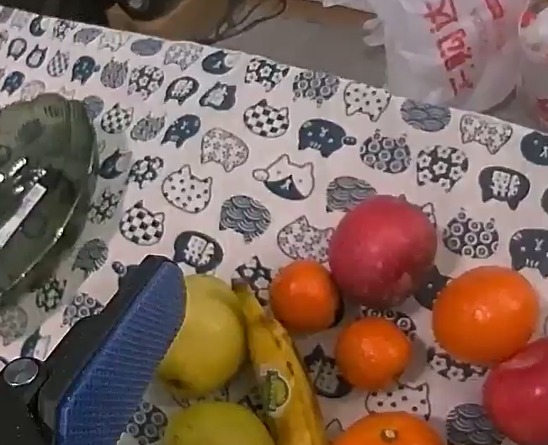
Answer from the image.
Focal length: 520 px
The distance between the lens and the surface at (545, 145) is 356 mm.
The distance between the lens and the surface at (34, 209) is 475 mm.
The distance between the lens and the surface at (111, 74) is 526 mm.
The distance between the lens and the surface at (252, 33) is 1087 mm.
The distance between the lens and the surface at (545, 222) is 342 mm.
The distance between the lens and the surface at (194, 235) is 402 mm.
